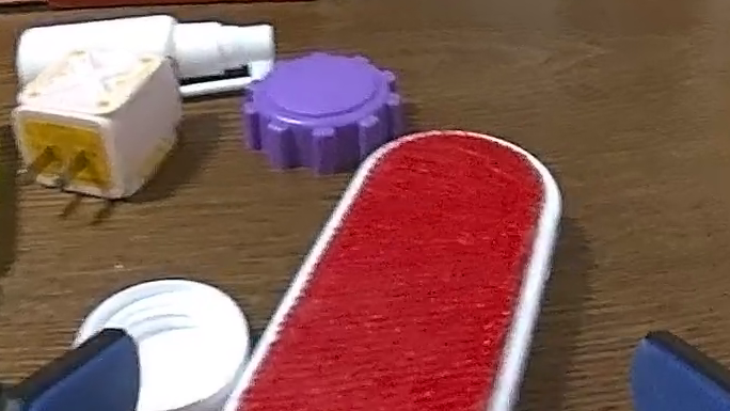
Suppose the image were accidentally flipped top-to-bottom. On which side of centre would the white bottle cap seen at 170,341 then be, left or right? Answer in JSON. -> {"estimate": "left"}
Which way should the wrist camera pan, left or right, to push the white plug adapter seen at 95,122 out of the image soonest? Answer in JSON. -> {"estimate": "right"}
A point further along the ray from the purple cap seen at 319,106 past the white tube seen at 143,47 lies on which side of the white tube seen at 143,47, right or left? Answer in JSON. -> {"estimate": "left"}
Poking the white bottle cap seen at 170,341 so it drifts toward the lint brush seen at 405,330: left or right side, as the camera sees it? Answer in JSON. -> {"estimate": "left"}
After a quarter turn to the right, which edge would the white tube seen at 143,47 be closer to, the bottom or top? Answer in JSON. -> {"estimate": "top"}
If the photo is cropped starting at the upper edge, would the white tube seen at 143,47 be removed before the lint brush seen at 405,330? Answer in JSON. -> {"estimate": "yes"}
